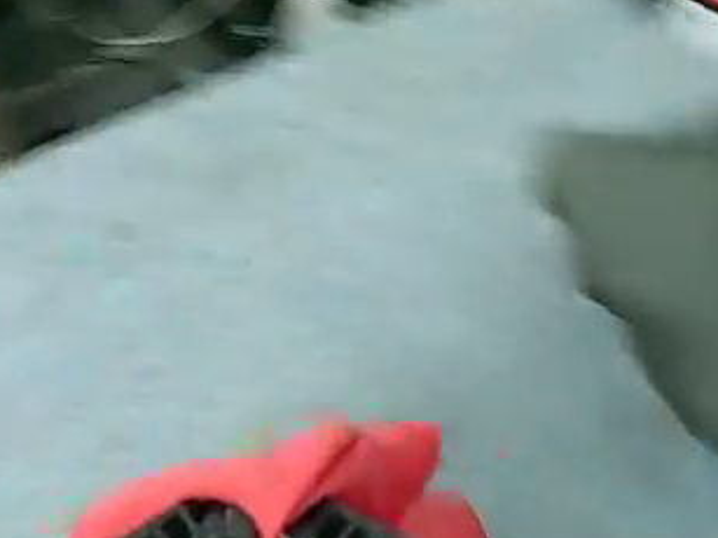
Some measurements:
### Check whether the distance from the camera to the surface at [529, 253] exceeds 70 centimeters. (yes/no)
no

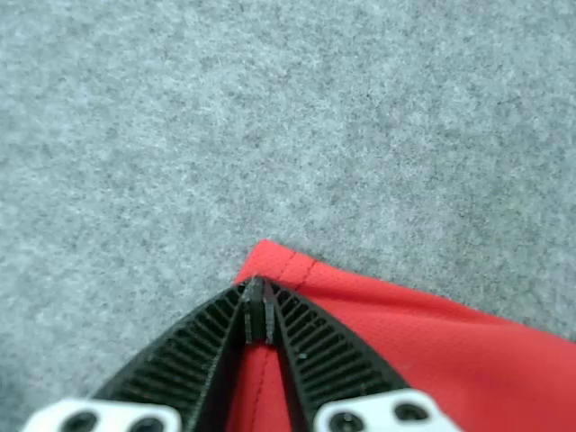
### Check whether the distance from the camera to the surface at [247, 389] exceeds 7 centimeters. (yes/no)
yes

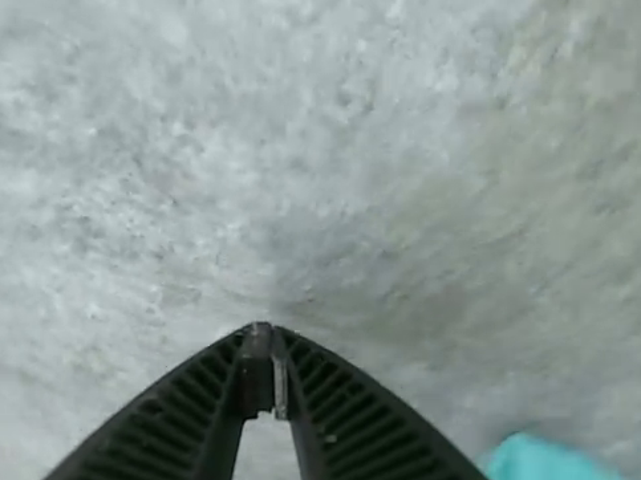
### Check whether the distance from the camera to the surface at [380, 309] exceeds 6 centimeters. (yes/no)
yes

